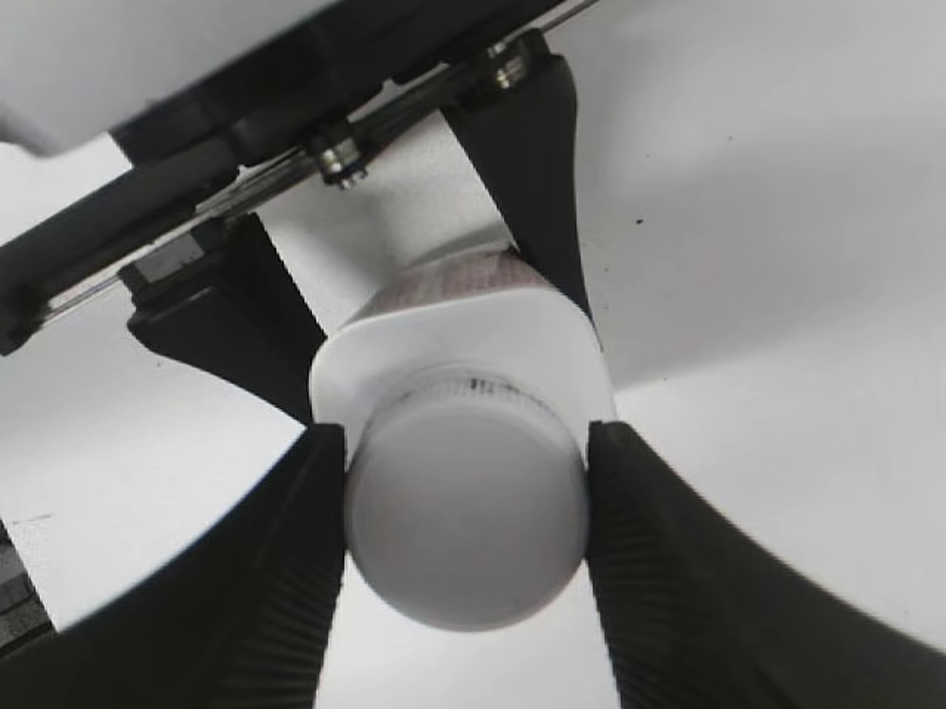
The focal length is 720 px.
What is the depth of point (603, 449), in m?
0.11
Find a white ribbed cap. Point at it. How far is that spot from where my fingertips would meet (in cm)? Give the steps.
Where the fingertips would meet: at (469, 479), depth ≈ 12.1 cm
White ribbed cap: at (463, 510), depth ≈ 10.1 cm
Forward = object depth - fingertip depth = 10.1 - 12.1 = -2.0 cm
Right of the fingertips ≈ -0.1 cm
Down from the fingertips ≈ 0.0 cm
Straight-line distance = sqrt(forward^2 + right^2 + down^2) = sqrt((-2.0)^2 + (-0.1)^2 + 0.0^2) = 2.0 cm
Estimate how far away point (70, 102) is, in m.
0.06
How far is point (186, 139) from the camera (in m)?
0.11
